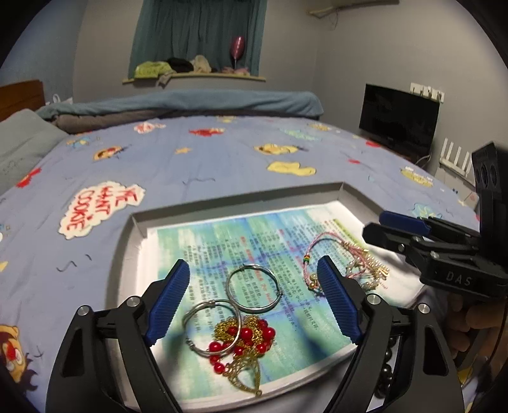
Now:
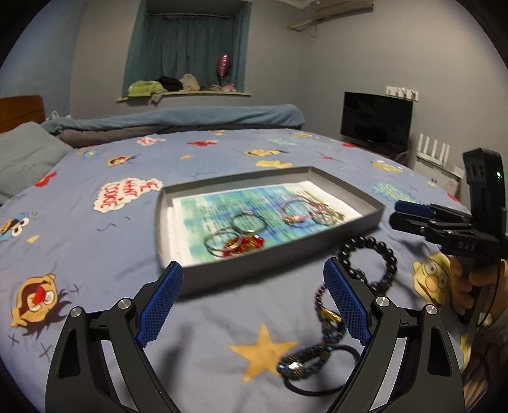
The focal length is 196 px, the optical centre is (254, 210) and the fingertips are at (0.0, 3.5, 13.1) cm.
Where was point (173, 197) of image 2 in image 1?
[148, 226]
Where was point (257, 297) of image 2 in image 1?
out of view
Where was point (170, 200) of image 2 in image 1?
[144, 230]
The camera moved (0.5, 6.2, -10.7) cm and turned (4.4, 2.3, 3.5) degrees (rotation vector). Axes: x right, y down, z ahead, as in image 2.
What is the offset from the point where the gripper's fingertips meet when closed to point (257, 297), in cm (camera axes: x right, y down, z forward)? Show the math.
Match in image 1: out of view, so can't triangulate
Depth: about 16.0 cm
Right of the camera: about 0.2 cm
Down from the camera: about 7.7 cm
Offset = (right, down, depth) - fingertips = (0.2, 7.7, 16.0) - (0.0, 3.5, 13.1) = (0.2, 4.2, 2.9) cm
Between the fingers? no
